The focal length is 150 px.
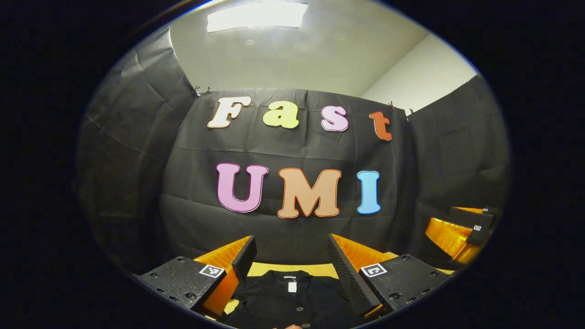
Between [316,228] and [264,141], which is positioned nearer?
[316,228]

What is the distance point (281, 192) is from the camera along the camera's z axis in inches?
28.50

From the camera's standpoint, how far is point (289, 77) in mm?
1862

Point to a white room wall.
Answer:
(420, 77)

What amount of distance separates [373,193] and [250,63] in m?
2.326

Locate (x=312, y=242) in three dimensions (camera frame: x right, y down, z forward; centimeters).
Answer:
(10.6, 45.1, 65.5)

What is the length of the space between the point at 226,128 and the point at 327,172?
69.0 centimetres

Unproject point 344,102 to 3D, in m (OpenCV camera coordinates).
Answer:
(0.377, -0.525, 0.914)

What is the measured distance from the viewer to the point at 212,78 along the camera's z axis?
1.756 m

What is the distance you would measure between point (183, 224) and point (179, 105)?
921 mm

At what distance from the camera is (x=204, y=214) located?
656mm

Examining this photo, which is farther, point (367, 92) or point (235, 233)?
point (367, 92)

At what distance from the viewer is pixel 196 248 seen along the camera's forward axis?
1.928 ft

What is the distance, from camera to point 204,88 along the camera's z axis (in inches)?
77.53

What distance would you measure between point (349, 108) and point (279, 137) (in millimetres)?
555

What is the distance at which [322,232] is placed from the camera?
0.670m

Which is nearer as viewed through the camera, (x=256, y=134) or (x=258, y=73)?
(x=256, y=134)

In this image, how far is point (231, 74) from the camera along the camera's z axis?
1735mm
